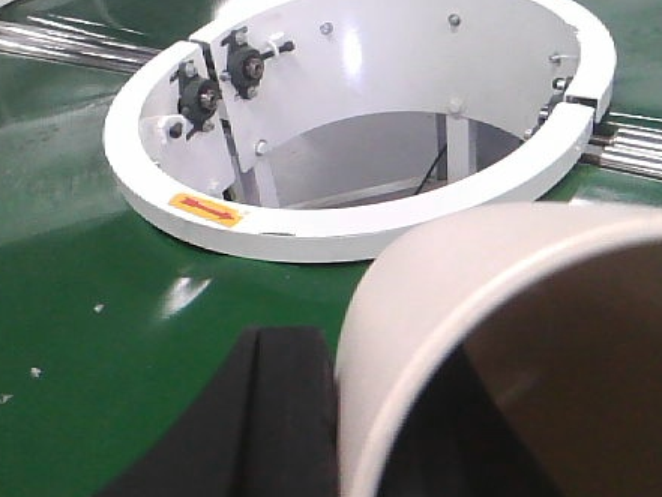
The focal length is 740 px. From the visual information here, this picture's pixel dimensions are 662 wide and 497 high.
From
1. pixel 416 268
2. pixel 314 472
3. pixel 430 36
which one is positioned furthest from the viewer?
pixel 430 36

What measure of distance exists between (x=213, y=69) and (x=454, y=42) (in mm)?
373

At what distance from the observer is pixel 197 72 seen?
100.5cm

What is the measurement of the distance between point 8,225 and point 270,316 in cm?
34.2

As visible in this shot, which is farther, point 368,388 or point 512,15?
point 512,15

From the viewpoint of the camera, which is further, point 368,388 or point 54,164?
point 54,164

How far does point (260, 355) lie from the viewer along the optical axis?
11.1cm

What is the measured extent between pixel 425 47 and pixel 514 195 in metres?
0.55

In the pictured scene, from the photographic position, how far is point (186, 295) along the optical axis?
0.68 meters

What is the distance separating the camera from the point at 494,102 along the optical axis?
112.6 centimetres

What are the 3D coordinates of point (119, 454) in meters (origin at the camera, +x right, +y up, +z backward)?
(-0.154, -0.149, -0.557)

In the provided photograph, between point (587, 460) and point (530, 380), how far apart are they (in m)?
0.02

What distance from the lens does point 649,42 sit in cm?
93.3

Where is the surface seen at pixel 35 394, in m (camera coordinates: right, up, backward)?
(-0.237, -0.116, -0.613)

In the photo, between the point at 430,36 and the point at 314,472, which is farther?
the point at 430,36

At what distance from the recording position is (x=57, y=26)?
4.062 ft

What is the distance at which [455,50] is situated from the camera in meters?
1.13

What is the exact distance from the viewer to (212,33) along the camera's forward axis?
41.20 inches

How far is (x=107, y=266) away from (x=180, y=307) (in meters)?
0.11

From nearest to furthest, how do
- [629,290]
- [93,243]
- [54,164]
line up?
[629,290] < [93,243] < [54,164]

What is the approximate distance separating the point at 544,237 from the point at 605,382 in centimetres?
7.9

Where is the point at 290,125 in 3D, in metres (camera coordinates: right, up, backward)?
(-0.067, 0.201, -1.197)

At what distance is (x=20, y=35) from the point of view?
122.7 cm
